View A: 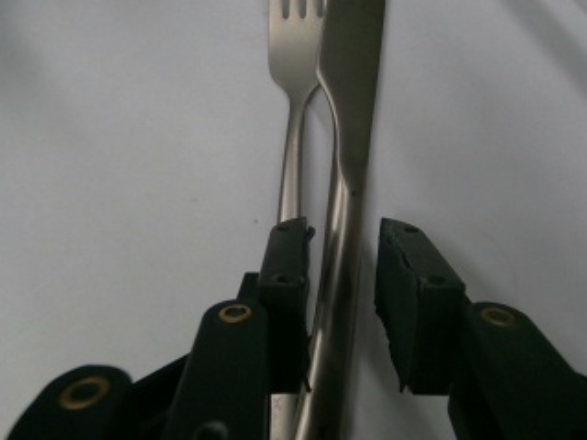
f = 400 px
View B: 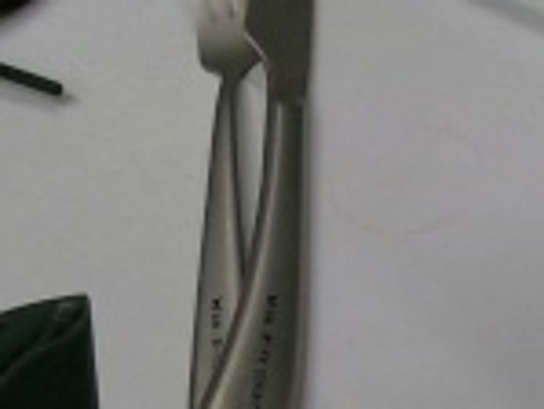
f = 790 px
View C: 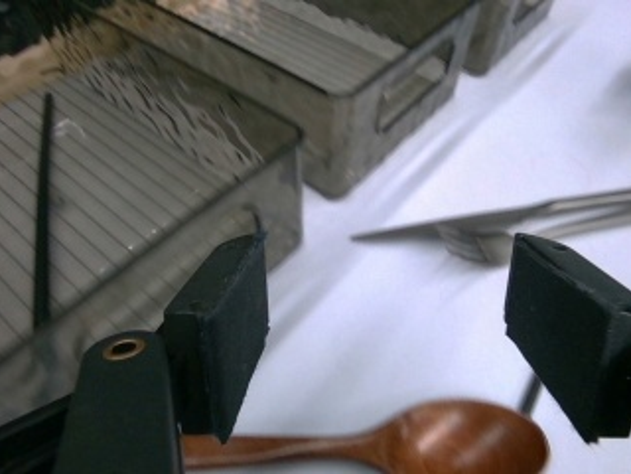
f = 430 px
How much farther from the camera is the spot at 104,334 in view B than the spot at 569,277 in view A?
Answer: 80 mm
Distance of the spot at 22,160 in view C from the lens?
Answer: 283 mm
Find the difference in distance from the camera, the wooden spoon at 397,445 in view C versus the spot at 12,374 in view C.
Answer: 39 mm
